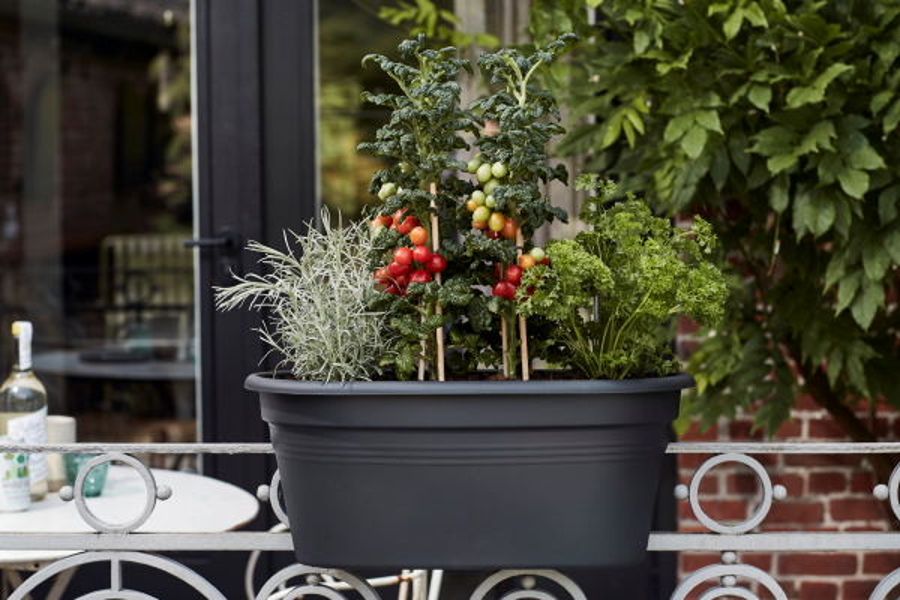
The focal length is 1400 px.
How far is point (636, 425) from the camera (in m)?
1.45
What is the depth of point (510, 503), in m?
1.45
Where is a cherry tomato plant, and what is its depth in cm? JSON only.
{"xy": [459, 203], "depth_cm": 157.1}
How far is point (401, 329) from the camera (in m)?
1.50
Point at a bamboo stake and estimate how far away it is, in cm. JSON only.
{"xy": [438, 279], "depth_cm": 151.6}
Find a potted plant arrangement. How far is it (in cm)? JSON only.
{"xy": [470, 342], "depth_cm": 152.6}
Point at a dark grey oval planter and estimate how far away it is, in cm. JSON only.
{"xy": [468, 470], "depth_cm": 144.0}
